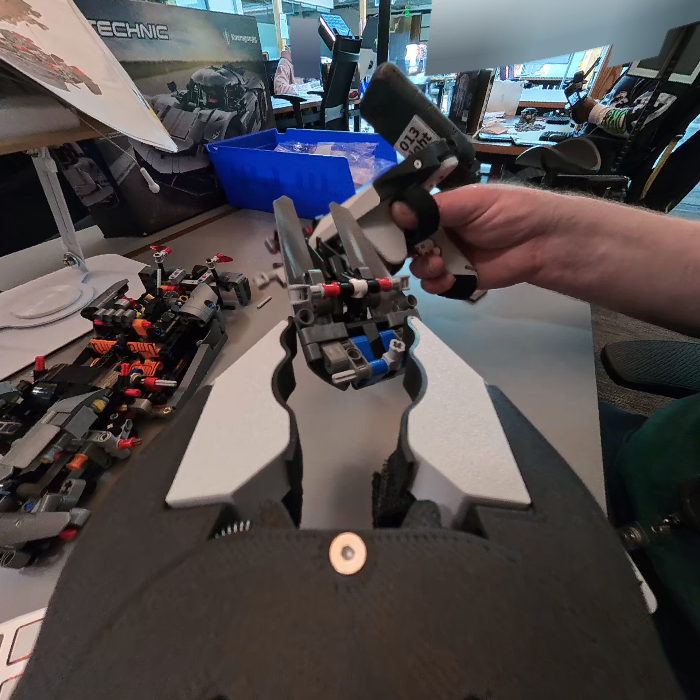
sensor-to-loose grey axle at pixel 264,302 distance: 33.8 centimeters
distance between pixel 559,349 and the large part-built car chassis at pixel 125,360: 37.6 centimeters
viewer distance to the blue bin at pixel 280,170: 48.2 centimeters
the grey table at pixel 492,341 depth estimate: 29.0 centimeters
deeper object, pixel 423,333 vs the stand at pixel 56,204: The stand at pixel 56,204
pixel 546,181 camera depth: 51.2 centimeters
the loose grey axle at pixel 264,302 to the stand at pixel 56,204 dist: 24.6 centimeters
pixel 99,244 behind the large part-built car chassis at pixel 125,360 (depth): 23.6 centimeters
